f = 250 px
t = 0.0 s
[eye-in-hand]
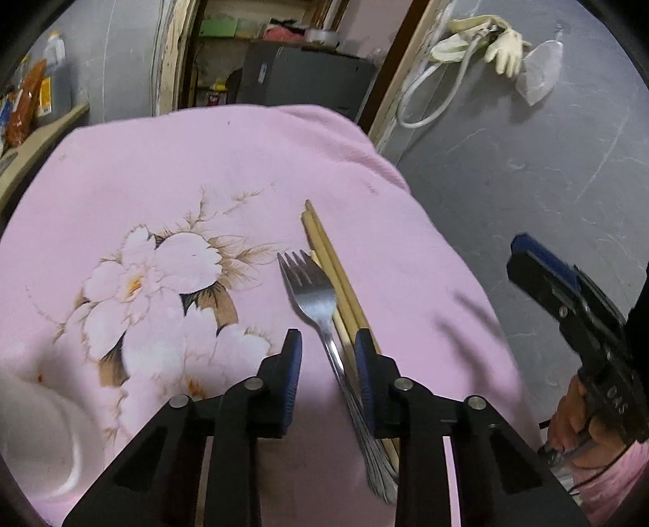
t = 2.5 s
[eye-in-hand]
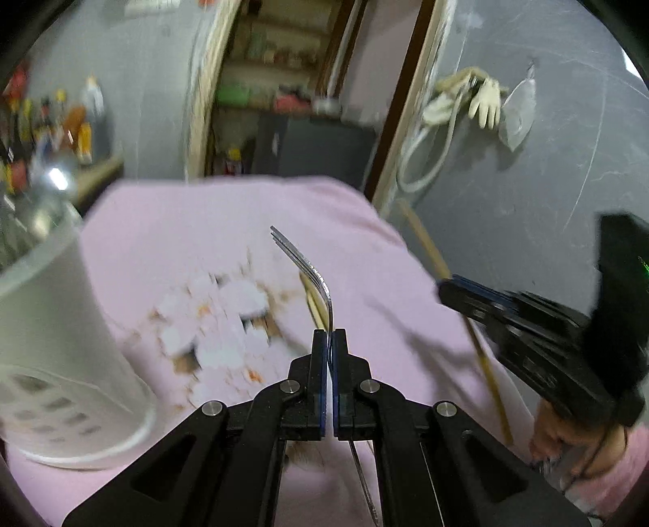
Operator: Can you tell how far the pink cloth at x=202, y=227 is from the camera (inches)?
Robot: 11.3 in.
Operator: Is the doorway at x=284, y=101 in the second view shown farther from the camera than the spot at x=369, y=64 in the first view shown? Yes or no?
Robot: Yes.
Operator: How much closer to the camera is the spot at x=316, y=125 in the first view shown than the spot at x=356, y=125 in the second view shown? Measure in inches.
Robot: 30.7 in.
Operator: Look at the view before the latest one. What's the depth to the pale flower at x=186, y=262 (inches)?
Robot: 5.5 in.
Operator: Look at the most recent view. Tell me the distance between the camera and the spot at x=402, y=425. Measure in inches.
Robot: 2.2 in.
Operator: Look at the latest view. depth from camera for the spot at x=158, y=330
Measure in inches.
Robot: 6.4 in.
